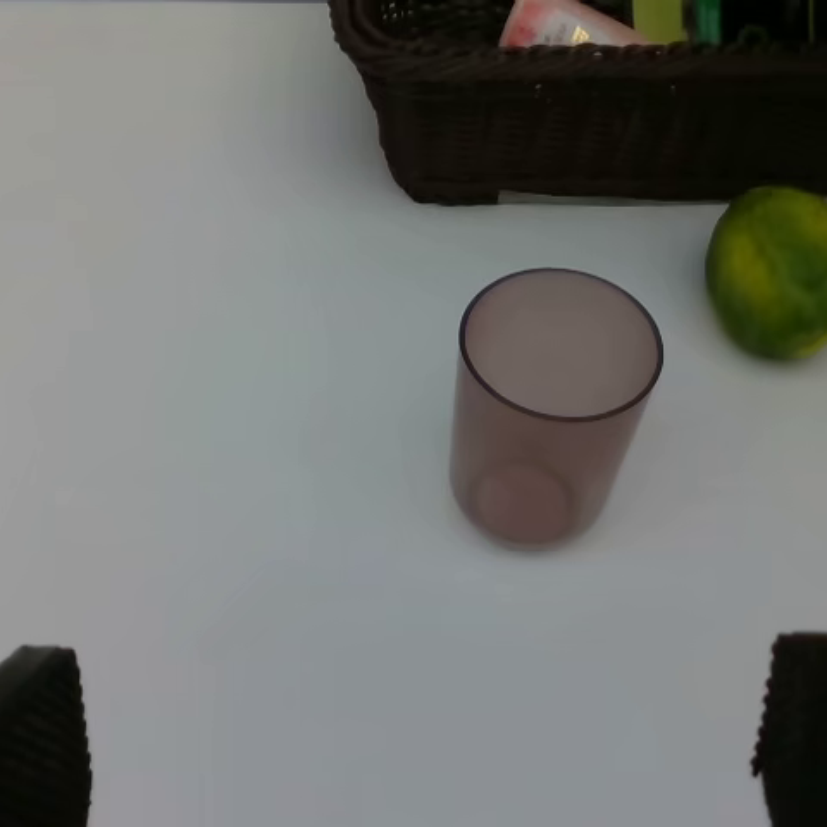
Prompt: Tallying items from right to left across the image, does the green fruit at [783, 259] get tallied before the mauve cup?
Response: yes

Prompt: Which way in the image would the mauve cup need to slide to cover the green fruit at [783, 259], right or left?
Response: right

